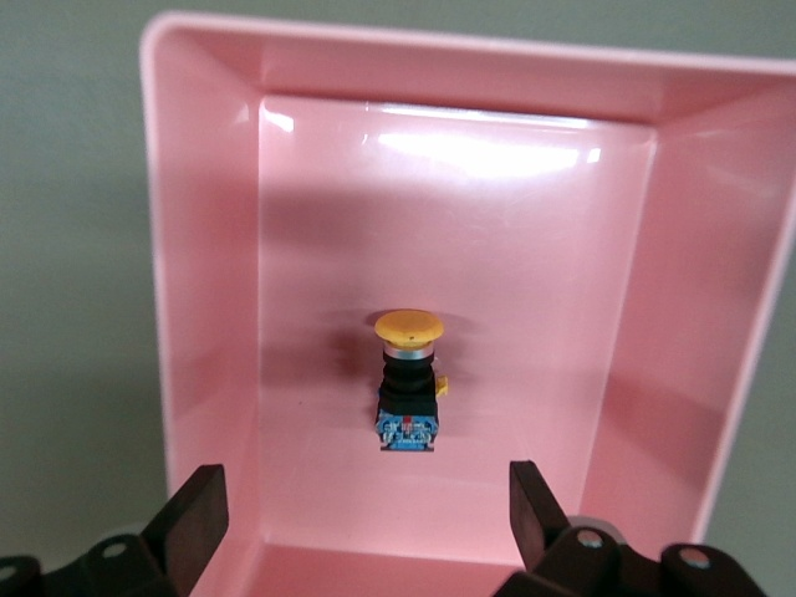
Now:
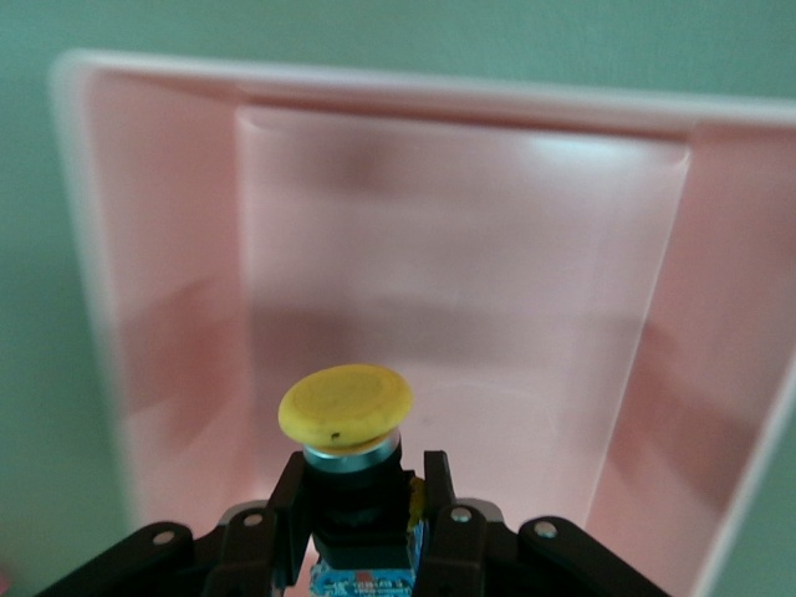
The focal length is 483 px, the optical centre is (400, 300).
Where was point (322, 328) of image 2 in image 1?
[329, 311]
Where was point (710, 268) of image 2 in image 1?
[685, 221]
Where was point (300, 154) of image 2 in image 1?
[311, 140]
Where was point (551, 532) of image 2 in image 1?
on the gripper
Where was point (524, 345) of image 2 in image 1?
[520, 315]
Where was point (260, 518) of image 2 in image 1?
on the gripper
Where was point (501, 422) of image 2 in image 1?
[501, 393]
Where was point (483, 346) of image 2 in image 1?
[483, 318]
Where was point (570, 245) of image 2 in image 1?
[558, 218]
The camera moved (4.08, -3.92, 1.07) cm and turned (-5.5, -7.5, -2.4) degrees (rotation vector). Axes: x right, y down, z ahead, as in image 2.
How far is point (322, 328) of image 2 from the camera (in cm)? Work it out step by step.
Same point in image 1: (329, 311)
Lens distortion: small
With the camera's turn undone = (329, 311) rotated by (5.5, 7.5, 2.4) degrees = (393, 263)
Parallax in x = 393 − 322 = 71 px
Pixels from centre = 393 − 400 = -7 px
Depth = (focal length × move right − pixels from centre × move ahead) ÷ parallax = (483 × 4.08 − (-7) × 1.07) ÷ 71 = (1970.64 − (-7.49)) ÷ 71 = 1978.13 ÷ 71 = 27.9 cm
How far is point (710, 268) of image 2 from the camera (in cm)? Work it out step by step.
Same point in image 1: (685, 221)
Lens distortion: small
With the camera's turn undone = (685, 221) rotated by (5.5, 7.5, 2.4) degrees = (790, 177)
Parallax in y = 177 − 268 = -91 px
Pixels from centre = 177 − 300 = -123 px
Depth = (focal length × move down − pixels from centre × move ahead) ÷ parallax = (483 × (-3.92) − (-123) × 1.07) ÷ (-91) = (-1893.36 − (-131.61)) ÷ (-91) = -1761.75 ÷ (-91) = 19.4 cm
